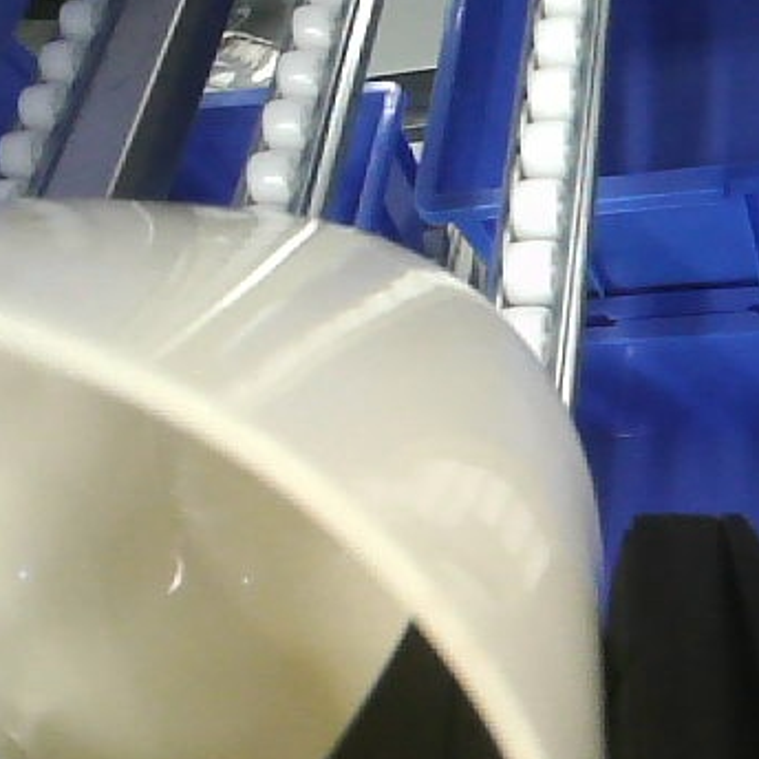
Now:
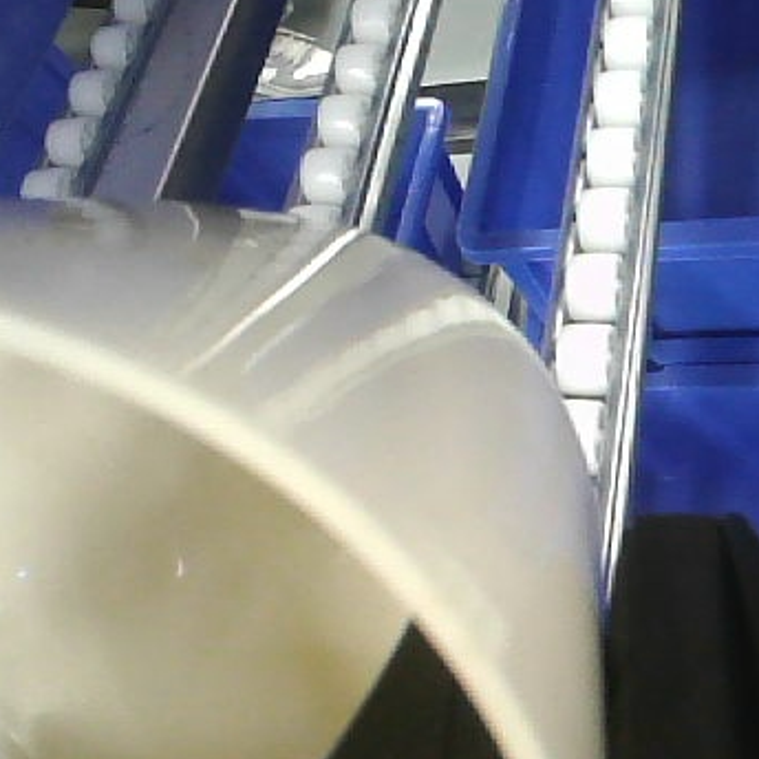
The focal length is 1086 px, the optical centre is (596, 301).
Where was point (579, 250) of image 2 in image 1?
[524, 177]
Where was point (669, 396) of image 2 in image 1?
[622, 350]
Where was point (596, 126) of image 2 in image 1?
[537, 68]
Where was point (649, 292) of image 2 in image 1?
[590, 214]
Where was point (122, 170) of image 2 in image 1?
[90, 133]
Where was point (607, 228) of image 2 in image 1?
[549, 156]
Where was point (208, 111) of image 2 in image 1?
[173, 71]
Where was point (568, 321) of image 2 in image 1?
[515, 238]
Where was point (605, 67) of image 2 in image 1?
[544, 16]
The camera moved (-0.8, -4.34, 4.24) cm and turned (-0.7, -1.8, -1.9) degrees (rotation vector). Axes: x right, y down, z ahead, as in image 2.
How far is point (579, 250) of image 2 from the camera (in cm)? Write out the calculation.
Match in image 1: (524, 177)
Lens distortion: small
Corrected for the turn = (524, 177) rotated by (0.7, 1.8, 1.9) degrees = (562, 162)
Parallax in y = 162 - 250 = -88 px
Pixels from centre = 162 - 301 = -139 px
Depth = (focal length × move down - pixels from centre × move ahead) / parallax = (1086 × (-4.34) - (-139) × 4.24) / (-88) = (-4713.24 - (-589.36)) / (-88) = -4123.88 / (-88) = 46.9 cm
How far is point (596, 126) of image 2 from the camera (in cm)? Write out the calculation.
Match in image 1: (537, 68)
Lens distortion: small
Corrected for the turn = (537, 68) rotated by (0.7, 1.8, 1.9) degrees = (579, 53)
Parallax in y = 53 - 126 = -73 px
Pixels from centre = 53 - 301 = -248 px
Depth = (focal length × move down - pixels from centre × move ahead) / parallax = (1086 × (-4.34) - (-248) × 4.24) / (-73) = (-4713.24 - (-1051.52)) / (-73) = -3661.72 / (-73) = 50.2 cm
